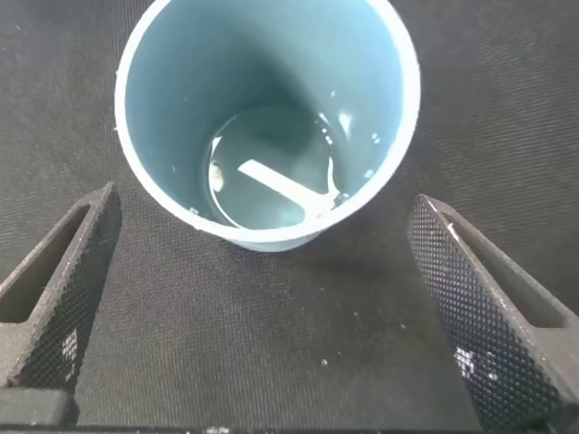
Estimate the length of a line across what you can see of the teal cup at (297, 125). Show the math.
Real size ≈ 8.9 cm
Edges: (117, 125), (414, 125)
Apparent size = 414 - 117 = 297 px
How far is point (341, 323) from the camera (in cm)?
18.3
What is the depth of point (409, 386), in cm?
17.7
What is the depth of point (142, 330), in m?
0.191
